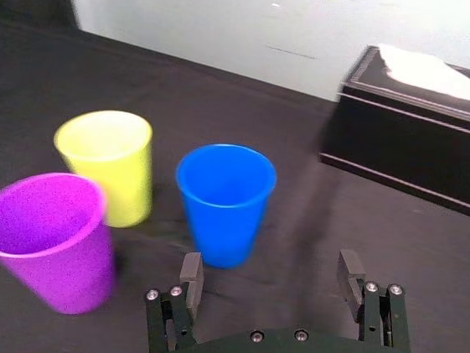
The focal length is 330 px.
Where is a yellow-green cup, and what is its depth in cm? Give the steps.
Location: (108, 166)
Opposite edges: (70, 169), (152, 169)
Size in the image = 152 - 70 = 82 px
Physical size ≈ 5.8 cm
Depth = focal length * physical size / size in the image = 330 * 5.8 / 82 = 23.3 cm
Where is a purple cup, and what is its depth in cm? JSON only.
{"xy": [49, 239], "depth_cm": 23.0}
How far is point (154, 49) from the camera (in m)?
0.909
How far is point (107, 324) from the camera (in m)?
0.222
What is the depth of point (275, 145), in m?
0.393
